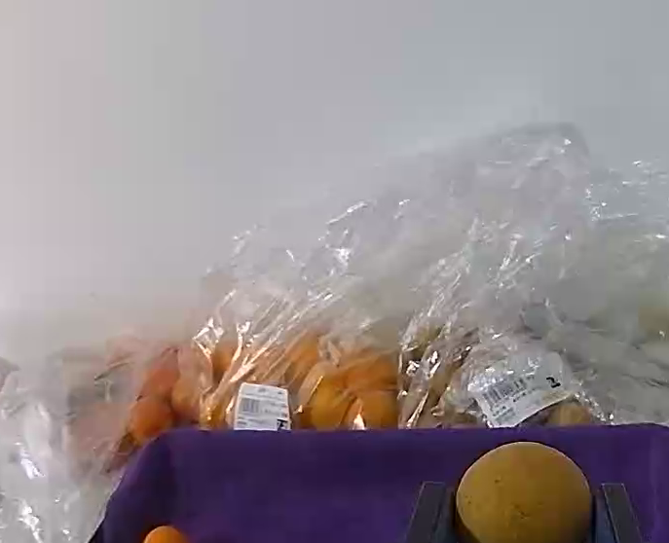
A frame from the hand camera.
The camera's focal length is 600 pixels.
Say how far pixel [63, 396] is from pixel [361, 174]. Answer in cm. -> 29.2
need distance pixel [581, 345] to the round yellow-brown fruit at pixel [524, 504]
Answer in cm. -> 22.7
Is pixel [581, 345] more remote from the camera than the round yellow-brown fruit at pixel [524, 504]? -> Yes
Give the depth of pixel [147, 111] relative to the camera. Answer in cm. -> 46.8
